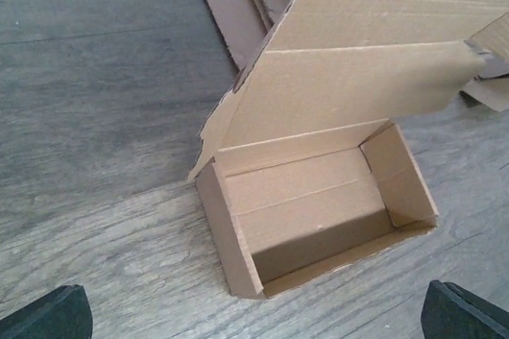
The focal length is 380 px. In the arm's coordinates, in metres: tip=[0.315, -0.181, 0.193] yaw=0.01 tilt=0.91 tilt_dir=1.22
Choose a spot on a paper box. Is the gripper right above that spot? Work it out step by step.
Paper box: pixel (318, 209)
Spot straight below the gripper: (146, 319)
Gap right in the image ~ 0.141 m
Gap up in the image ~ 0.091 m
Image right, in the arm's axes = (cos(yaw), sin(yaw)) = (cos(0.01), sin(0.01)) = (1.000, 0.010)
Image up, in the arm's axes = (-sin(yaw), cos(yaw)) = (-0.010, 1.000)
Move = gap right * image right + gap up * image up = 0.141 * (1.000, 0.010) + 0.091 * (-0.010, 1.000) = (0.140, 0.092) m
Goal = tip + move = (0.315, -0.181) + (0.140, 0.092) = (0.455, -0.089) m
Length of the move = sqrt(0.140**2 + 0.092**2) = 0.168 m
Lined up (within 0.02 m)? 0.168 >= 0.02, so no
